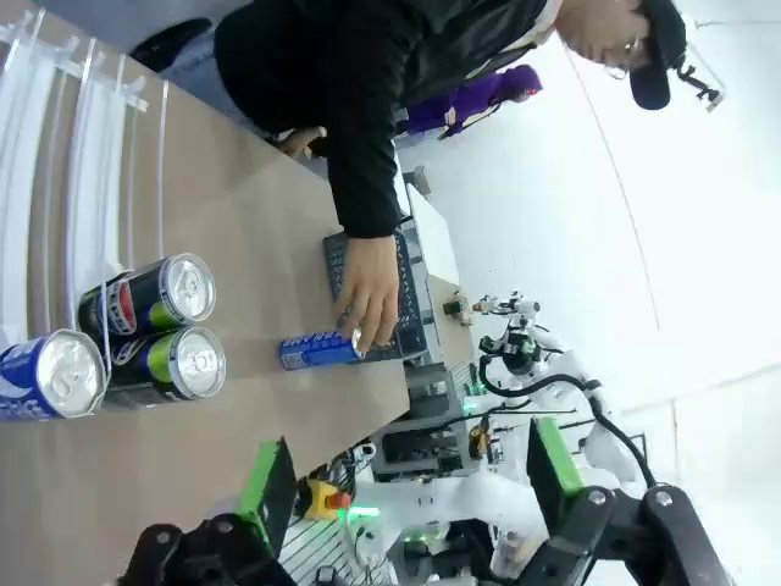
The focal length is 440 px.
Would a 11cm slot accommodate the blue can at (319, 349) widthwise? yes
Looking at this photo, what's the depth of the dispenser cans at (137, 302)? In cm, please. 30.8
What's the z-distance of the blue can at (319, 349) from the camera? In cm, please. 65.7
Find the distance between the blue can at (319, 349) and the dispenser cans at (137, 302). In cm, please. 36.8
